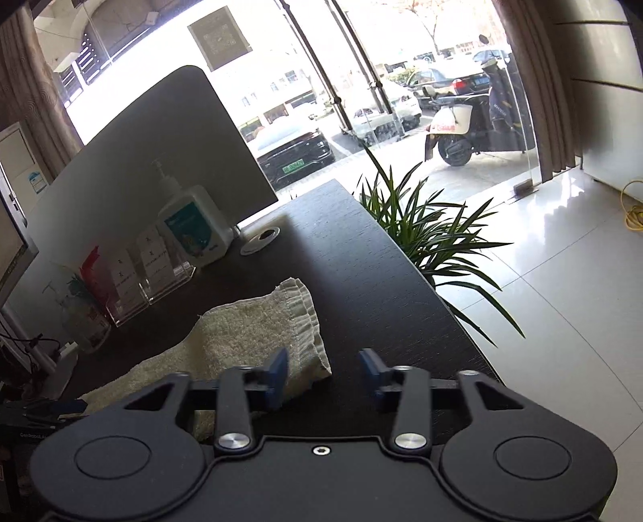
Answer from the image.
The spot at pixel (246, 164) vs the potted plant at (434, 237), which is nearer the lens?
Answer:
spot at pixel (246, 164)
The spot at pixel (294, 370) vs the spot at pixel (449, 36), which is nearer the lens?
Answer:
spot at pixel (294, 370)
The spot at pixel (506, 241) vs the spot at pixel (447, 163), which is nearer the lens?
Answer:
spot at pixel (506, 241)
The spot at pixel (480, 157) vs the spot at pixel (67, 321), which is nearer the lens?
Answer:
spot at pixel (67, 321)
